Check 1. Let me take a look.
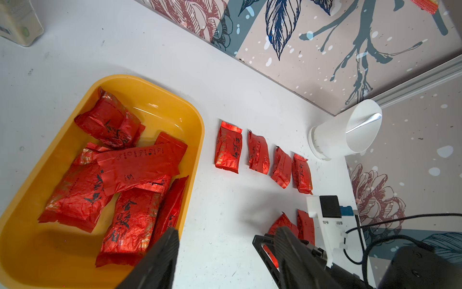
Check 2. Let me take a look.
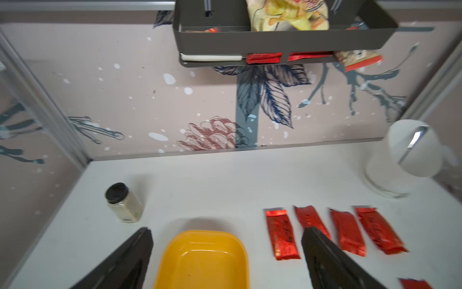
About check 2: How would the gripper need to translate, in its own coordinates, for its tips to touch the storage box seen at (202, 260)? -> 0.055m to the left; 0.280m down; 0.139m forward
